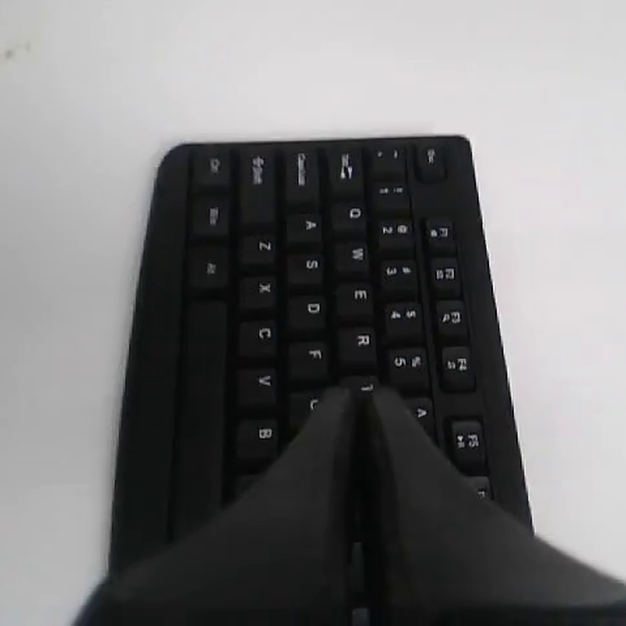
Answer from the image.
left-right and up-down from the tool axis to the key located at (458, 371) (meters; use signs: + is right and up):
[0.04, -0.04]
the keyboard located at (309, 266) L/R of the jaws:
left
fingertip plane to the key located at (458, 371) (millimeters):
115
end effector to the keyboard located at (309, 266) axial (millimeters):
145
